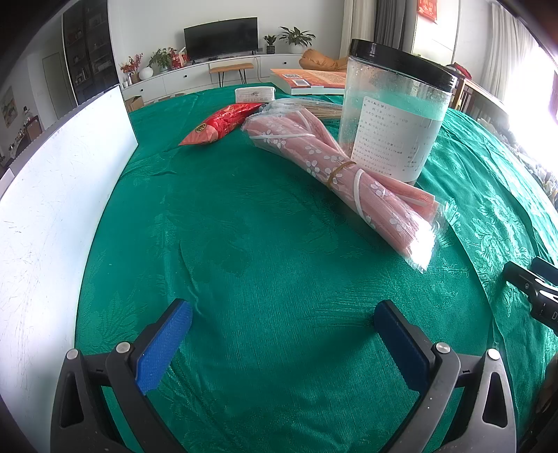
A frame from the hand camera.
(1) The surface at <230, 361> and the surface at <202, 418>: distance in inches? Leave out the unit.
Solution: 1.3
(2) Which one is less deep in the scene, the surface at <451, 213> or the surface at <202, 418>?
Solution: surface at <202, 418>
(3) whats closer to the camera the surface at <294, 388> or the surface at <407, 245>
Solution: surface at <294, 388>
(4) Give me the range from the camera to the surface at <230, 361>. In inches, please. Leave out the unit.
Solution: 3.3
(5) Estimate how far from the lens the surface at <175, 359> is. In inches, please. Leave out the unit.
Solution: 3.3
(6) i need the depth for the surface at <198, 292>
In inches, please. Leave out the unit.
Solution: 4.1
